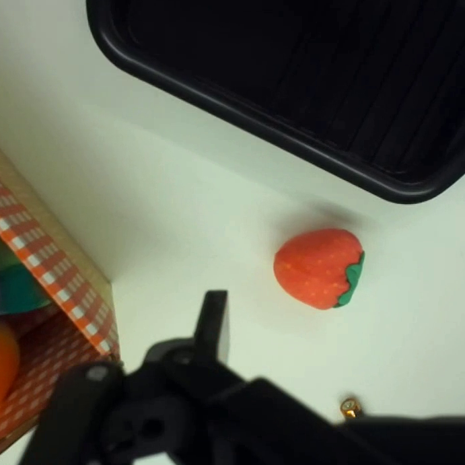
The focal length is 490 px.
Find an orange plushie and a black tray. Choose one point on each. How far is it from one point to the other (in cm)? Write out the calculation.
Orange plushie: pixel (319, 258), depth ≈ 29.3 cm
Black tray: pixel (373, 83), depth ≈ 30.5 cm
Difference across the image ≈ 11.3 cm
Depth difference = 30.5 − 29.3 = 1.2 cm
Straight-line distance = √(difference across the image² + depth difference²) = √(11.3² + 1.2²) = 11.4 cm
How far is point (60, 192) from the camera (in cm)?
32.2
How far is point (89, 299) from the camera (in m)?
0.26
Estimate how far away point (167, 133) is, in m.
0.32
